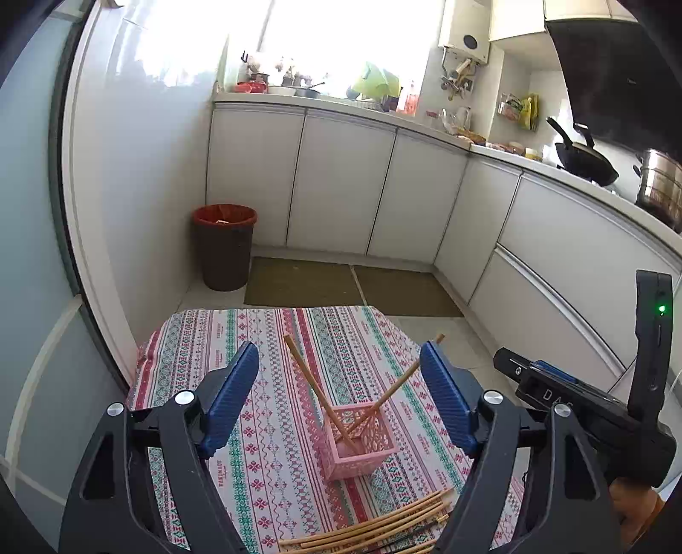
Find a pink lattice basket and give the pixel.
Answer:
(360,443)

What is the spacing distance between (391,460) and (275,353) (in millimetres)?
280

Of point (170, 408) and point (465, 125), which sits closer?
point (170, 408)

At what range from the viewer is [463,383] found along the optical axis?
0.091m

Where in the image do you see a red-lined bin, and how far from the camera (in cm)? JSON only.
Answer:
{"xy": [225, 245], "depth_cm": 89.8}

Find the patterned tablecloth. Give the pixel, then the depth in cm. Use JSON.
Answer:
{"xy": [264, 426], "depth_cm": 34.0}

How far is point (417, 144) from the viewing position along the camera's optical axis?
105.6 cm

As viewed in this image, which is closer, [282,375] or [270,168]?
[282,375]

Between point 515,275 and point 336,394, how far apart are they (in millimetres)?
810

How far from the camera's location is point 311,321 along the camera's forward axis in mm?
555

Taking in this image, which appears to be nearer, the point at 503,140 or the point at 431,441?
the point at 431,441

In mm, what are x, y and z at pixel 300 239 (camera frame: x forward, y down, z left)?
(1241, -188, 196)

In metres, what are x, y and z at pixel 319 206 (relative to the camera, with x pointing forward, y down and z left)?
(1.163, -0.325, 0.097)

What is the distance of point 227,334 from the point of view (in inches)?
18.84

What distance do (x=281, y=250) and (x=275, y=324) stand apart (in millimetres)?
786

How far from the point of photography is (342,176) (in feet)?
3.599

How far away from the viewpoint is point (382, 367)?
19.41 inches

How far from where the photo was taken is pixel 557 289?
2.089 ft

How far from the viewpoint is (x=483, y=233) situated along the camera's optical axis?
3.368 ft

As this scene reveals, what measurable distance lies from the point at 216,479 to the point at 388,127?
4.118 ft
